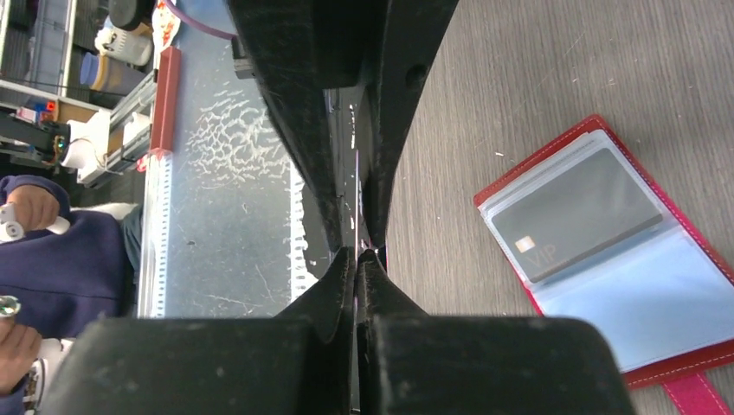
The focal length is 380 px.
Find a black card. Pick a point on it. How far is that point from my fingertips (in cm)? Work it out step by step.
Where the fingertips would meet: pixel (355, 257), depth ≈ 14.9 cm
Black card: pixel (589, 207), depth ≈ 23.4 cm
Ahead = object depth − fingertip depth = 23.4 − 14.9 = 8.5 cm
Right of the fingertips ≈ 14.6 cm
Down from the fingertips ≈ -2.1 cm
Total distance = √(ahead² + right² + down²) = √(8.5² + 14.6² + (-2.1)²) = 17.0 cm
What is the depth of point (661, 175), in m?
0.227
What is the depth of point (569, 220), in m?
0.241
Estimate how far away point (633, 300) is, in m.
0.221
